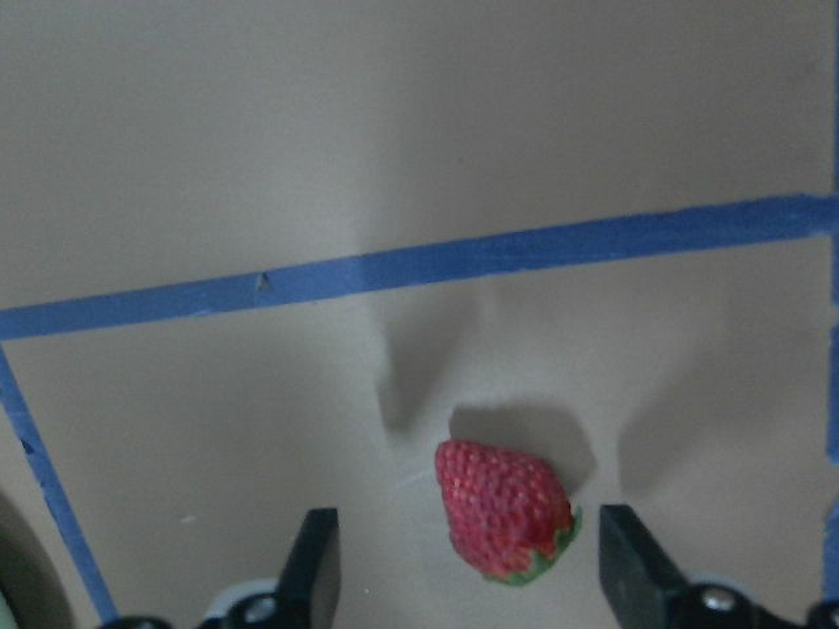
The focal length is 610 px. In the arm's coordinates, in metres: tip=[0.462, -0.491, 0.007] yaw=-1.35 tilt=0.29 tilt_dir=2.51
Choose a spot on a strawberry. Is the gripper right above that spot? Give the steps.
Strawberry: at (514, 524)
Where the gripper would land: (467, 535)
Gap right in the image ≈ 0.013 m
Gap up in the image ≈ 0.013 m
Image right, in the arm's axes = (cos(yaw), sin(yaw)) = (cos(-1.35), sin(-1.35)) = (0.219, -0.976)
Image up, in the arm's axes = (-sin(yaw), cos(yaw)) = (0.976, 0.219)
Move = gap right * image right + gap up * image up = 0.013 * (0.219, -0.976) + 0.013 * (0.976, 0.219) = (0.016, -0.010) m
New position = tip + move = (0.462, -0.491) + (0.016, -0.010) = (0.478, -0.501) m
Distance to move = sqrt(0.016^2 + (-0.010)^2) = 0.019 m
Lined up (within 0.02 m)? 0.019 < 0.02, so yes
